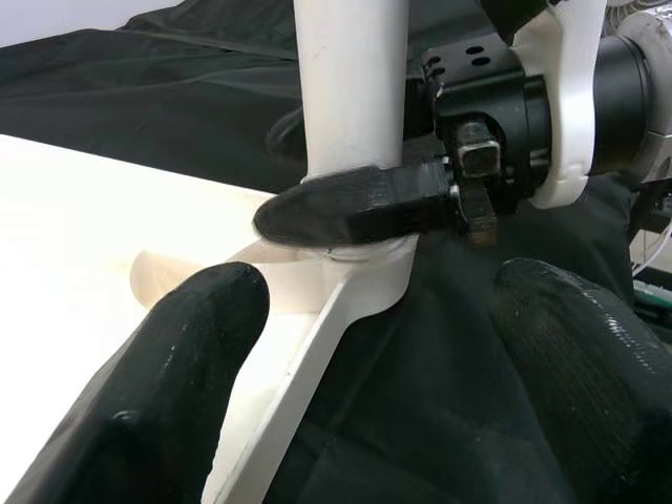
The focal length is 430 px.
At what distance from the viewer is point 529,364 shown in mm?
81

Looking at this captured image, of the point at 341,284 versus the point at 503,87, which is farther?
the point at 341,284

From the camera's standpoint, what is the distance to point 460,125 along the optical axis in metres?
0.133

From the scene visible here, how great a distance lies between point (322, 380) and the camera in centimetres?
18.2

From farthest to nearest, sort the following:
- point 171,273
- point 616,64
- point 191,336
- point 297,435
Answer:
point 171,273, point 297,435, point 616,64, point 191,336

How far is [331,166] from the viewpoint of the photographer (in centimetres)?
14.5

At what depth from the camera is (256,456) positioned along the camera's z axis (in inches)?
4.78

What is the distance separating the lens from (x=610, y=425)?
6.0 cm

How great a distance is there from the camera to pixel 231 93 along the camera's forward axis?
1.230ft

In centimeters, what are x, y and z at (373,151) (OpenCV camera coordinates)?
(1.2, -3.3, 14.2)

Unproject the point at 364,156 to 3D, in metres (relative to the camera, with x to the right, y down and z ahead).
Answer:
(0.009, -0.032, 0.142)

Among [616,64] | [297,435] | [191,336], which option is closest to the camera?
[191,336]

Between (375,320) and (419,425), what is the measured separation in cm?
5.3

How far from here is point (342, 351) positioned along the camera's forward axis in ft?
0.633

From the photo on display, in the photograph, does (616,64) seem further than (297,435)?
No

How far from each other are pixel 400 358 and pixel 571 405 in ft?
0.407

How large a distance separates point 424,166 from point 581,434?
8.9 centimetres

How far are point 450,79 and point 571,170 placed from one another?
47 millimetres

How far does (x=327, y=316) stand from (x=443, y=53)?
0.105m

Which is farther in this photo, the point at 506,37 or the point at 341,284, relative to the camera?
the point at 341,284

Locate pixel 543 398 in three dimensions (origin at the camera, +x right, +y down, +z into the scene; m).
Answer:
(0.037, 0.027, 0.077)

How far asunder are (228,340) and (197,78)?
38.8 cm

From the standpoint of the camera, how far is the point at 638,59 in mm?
129
